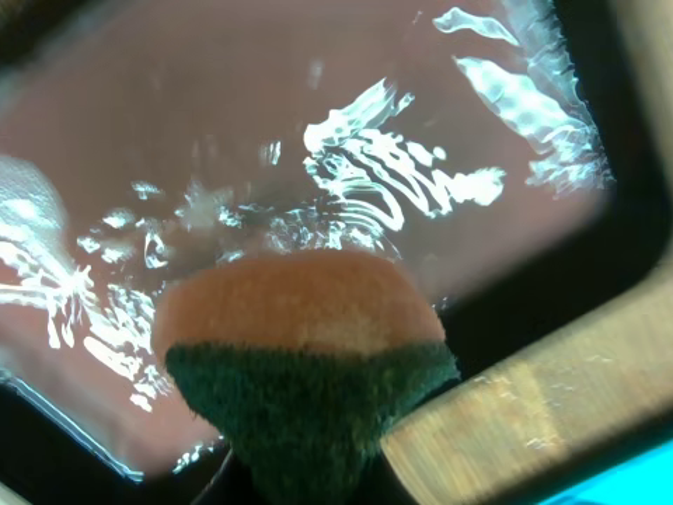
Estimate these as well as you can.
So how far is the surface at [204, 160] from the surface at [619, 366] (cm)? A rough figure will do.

23 cm

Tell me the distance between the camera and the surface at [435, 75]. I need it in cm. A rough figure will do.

17 cm

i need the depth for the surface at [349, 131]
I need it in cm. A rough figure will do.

17 cm

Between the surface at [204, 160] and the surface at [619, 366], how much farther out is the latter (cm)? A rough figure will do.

8 cm

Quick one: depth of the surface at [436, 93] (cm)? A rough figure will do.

17 cm

